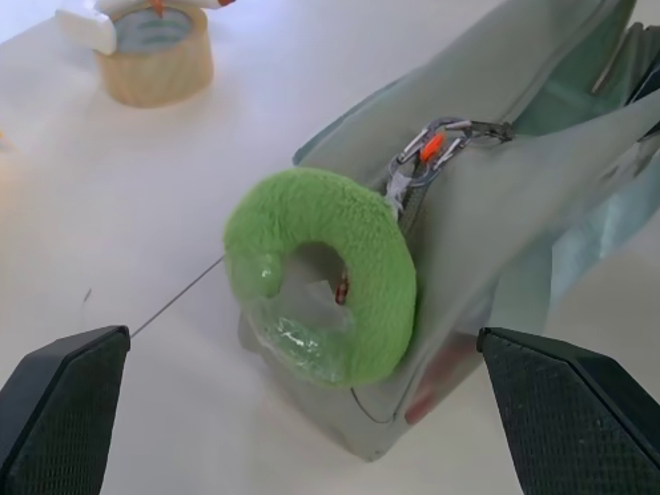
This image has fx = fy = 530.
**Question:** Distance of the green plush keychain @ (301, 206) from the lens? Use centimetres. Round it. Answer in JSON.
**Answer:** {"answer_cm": 16}

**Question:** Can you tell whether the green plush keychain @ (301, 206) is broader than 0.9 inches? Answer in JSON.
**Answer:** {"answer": true}

